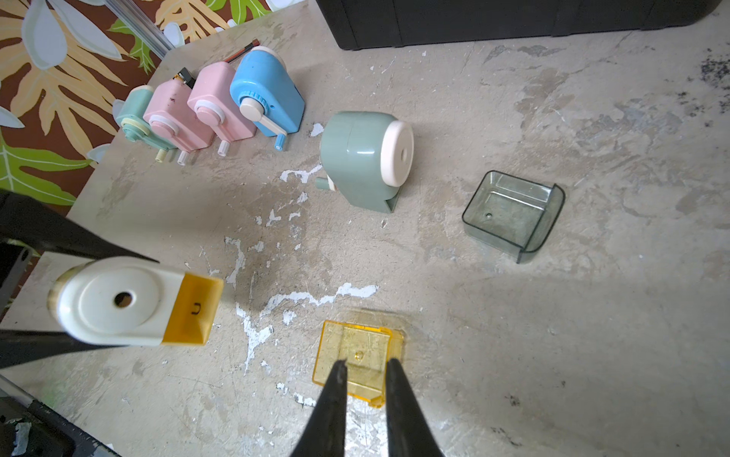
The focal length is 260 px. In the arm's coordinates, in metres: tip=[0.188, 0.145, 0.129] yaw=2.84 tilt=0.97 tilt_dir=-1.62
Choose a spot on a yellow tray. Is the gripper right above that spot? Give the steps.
Yellow tray: pixel (355, 342)
Going straight down, the gripper lands at: (420, 369)
Gap right in the image ≈ -0.055 m
Gap up in the image ≈ 0.019 m
Image right, in the arm's axes = (cos(yaw), sin(yaw)) = (cos(2.84), sin(2.84)) = (-0.955, 0.297)
Image up, in the arm's axes = (-sin(yaw), cos(yaw)) = (-0.297, -0.955)
Move = gap right × image right + gap up × image up = -0.055 × (-0.955, 0.297) + 0.019 × (-0.297, -0.955) = (0.047, -0.034) m
Goal = tip + move = (0.188, 0.145) + (0.047, -0.034) = (0.235, 0.111) m
Distance to move = √(0.047² + (-0.034)²) = 0.058 m
Lined up (within 0.02 m)? 0.058 ≥ 0.02, so no
